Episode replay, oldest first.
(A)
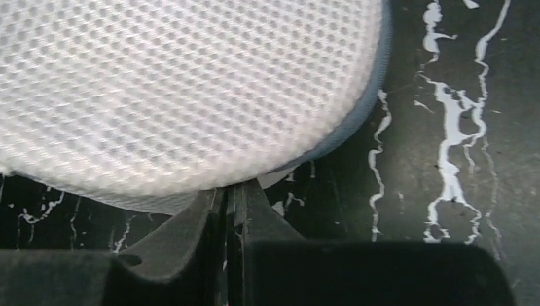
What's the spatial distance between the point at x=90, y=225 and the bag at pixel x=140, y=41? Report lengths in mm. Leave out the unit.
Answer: 196
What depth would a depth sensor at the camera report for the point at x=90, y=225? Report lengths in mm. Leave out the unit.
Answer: 286
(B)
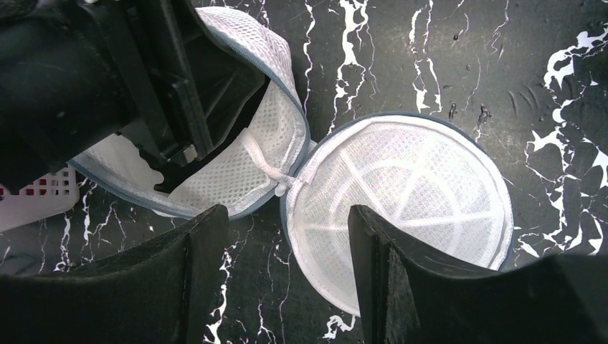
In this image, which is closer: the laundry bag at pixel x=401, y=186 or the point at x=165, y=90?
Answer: point at x=165, y=90
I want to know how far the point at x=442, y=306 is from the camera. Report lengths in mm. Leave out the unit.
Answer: 53
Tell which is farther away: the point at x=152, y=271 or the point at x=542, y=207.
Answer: point at x=542, y=207
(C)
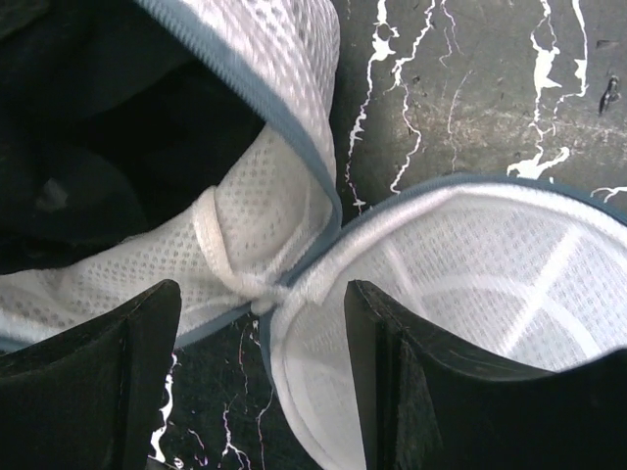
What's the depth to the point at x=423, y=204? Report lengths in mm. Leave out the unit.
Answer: 167
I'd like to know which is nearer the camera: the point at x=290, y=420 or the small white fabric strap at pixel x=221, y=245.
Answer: small white fabric strap at pixel x=221, y=245
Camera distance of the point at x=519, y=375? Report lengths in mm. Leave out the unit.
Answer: 67
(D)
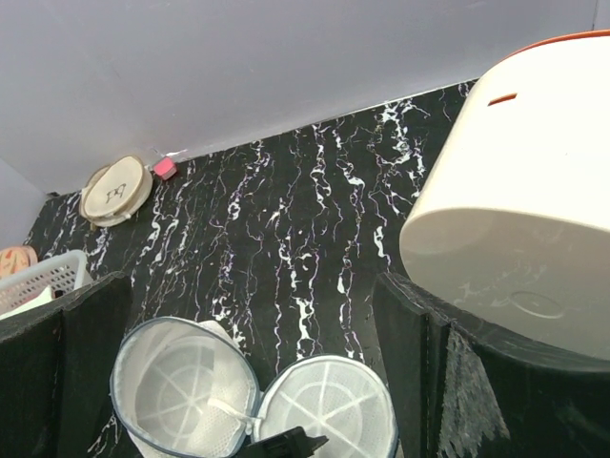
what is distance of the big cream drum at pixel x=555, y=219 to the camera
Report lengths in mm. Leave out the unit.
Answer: 247
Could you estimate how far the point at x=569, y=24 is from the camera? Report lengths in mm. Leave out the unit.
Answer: 668
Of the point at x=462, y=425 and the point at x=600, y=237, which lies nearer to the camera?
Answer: point at x=462, y=425
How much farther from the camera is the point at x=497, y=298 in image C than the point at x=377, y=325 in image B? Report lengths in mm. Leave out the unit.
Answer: 70
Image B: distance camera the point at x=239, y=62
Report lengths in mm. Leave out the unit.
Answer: 183
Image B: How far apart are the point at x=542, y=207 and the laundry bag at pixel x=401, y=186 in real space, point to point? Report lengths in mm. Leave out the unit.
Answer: 95
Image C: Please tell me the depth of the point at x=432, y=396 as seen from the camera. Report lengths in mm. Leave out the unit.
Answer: 68
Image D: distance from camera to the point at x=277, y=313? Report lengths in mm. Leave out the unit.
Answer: 564
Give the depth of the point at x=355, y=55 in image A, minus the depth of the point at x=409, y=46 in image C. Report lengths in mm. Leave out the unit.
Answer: -49
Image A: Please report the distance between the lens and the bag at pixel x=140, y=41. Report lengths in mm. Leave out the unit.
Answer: 131
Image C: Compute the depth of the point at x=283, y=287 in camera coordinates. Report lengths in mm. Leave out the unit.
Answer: 171
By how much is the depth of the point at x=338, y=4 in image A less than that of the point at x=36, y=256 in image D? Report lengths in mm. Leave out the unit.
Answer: 670
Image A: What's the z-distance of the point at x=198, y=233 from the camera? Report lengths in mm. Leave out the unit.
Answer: 89
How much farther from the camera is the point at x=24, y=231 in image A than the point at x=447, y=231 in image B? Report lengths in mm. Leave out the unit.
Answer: 93
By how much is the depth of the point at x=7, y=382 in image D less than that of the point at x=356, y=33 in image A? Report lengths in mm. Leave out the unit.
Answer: 66
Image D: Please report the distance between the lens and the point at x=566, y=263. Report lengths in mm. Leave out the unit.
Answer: 274
